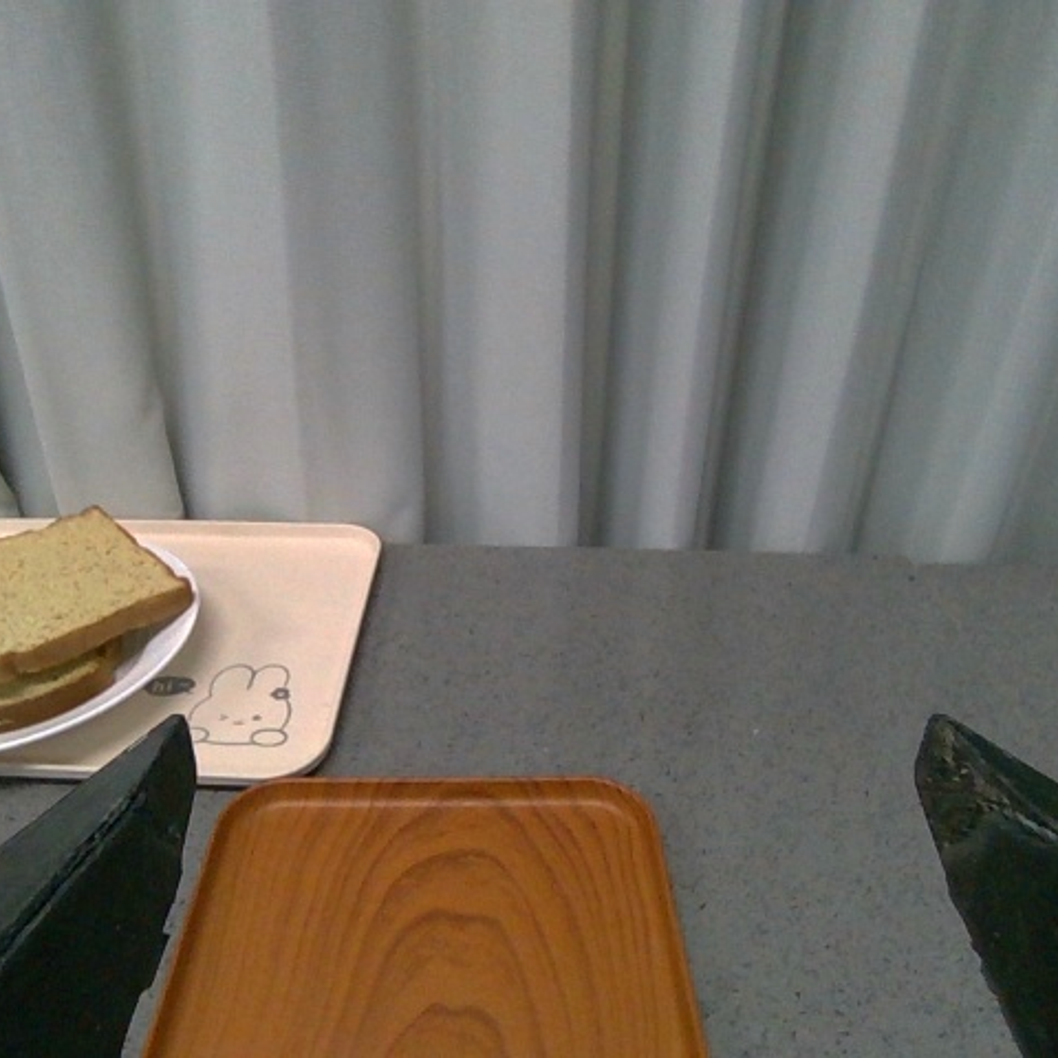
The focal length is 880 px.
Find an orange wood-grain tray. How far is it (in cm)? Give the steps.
Pixel: (373, 915)
Edge pixels: (186, 918), (675, 918)
Size in pixels = 675 − 186 = 489 px
Real size ≈ 21.9 cm
Depth = focal length × real size ÷ size in pixels = 880 × 21.9 ÷ 489 = 39.4 cm
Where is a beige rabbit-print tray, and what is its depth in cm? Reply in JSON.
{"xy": [256, 682], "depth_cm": 53.8}
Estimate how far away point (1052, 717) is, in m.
0.51
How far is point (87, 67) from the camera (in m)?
0.52
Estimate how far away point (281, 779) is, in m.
0.46
